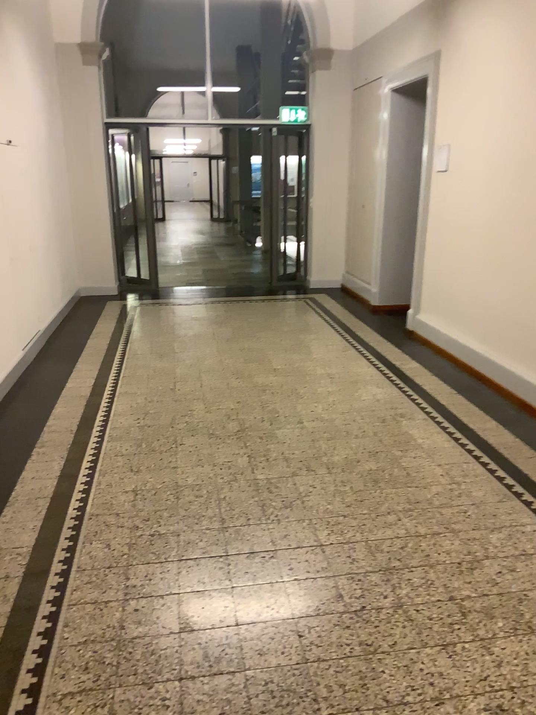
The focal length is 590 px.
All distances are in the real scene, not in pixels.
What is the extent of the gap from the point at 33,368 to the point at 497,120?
12.8ft

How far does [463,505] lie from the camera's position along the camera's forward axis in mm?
2799

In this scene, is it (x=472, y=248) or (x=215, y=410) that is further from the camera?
(x=472, y=248)

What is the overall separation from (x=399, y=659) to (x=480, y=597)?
0.46m

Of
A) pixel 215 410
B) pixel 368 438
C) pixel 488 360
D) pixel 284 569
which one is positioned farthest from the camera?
pixel 488 360

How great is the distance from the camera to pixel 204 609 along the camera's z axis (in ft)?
6.98

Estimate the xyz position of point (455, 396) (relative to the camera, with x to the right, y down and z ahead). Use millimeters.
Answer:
(1326, 331, 4172)

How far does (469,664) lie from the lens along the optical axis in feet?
6.21

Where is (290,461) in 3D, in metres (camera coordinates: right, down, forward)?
(0.13, 0.61, 3.25)

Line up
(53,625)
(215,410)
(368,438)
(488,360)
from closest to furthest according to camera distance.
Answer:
(53,625)
(368,438)
(215,410)
(488,360)

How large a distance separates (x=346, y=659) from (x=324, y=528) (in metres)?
0.76

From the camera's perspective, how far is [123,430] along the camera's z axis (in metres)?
3.63

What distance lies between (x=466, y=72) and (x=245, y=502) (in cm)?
359

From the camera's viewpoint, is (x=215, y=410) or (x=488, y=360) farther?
(x=488, y=360)

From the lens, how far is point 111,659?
1910 millimetres

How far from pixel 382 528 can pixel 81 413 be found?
2162mm

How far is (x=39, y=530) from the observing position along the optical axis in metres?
2.58

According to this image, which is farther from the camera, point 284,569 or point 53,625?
point 284,569

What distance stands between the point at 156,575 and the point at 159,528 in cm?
33

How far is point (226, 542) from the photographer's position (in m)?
2.53

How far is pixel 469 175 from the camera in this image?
443cm

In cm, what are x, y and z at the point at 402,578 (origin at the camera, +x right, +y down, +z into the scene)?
(52, 89, 230)

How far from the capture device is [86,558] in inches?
95.2
